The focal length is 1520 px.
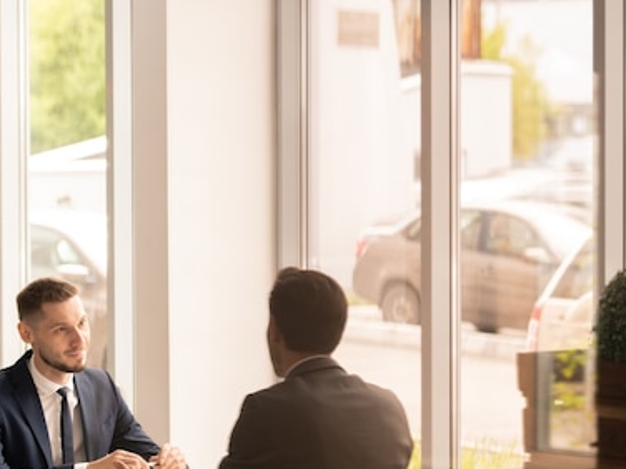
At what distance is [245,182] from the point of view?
172 inches

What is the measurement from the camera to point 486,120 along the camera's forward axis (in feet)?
12.5

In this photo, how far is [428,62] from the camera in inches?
158

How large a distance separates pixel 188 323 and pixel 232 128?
0.61 meters

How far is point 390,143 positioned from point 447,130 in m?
0.19

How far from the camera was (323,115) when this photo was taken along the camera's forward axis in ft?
13.9

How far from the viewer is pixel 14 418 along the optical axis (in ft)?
13.4

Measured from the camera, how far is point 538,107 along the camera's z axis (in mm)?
3691

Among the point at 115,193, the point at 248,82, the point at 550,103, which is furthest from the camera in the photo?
the point at 115,193

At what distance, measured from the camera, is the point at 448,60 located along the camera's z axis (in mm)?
3948

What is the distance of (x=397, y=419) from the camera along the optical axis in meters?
3.78

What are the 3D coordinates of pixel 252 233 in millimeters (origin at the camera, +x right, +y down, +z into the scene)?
(-172, -2, 4315)

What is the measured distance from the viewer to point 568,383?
138 inches

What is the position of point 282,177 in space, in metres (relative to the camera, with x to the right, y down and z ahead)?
(-0.09, -0.16, 4.29)

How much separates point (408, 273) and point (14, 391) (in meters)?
1.11

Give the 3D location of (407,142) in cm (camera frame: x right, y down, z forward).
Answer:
(25, -25, 405)

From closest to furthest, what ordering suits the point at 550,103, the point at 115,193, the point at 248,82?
1. the point at 550,103
2. the point at 248,82
3. the point at 115,193

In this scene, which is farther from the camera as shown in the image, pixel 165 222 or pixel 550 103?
pixel 165 222

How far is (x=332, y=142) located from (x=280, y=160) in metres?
0.17

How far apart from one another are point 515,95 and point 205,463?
1391 millimetres

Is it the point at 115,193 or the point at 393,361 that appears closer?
the point at 393,361

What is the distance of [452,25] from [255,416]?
1135 millimetres
